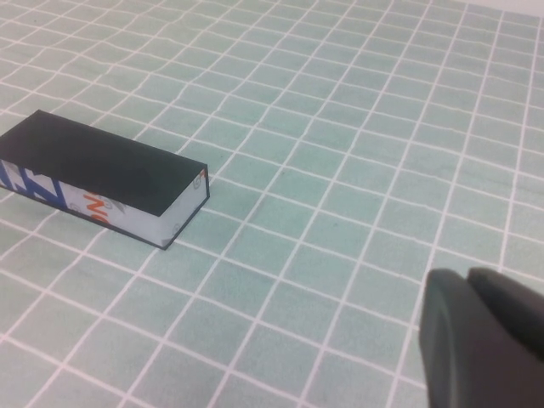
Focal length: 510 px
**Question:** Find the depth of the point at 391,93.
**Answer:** roughly 58 centimeters

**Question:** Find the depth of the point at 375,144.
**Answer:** roughly 52 centimeters

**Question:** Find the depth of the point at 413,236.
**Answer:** roughly 43 centimeters

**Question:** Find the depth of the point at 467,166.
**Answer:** roughly 49 centimeters

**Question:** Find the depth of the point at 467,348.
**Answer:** roughly 7 centimeters

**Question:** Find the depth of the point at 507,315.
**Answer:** roughly 9 centimeters

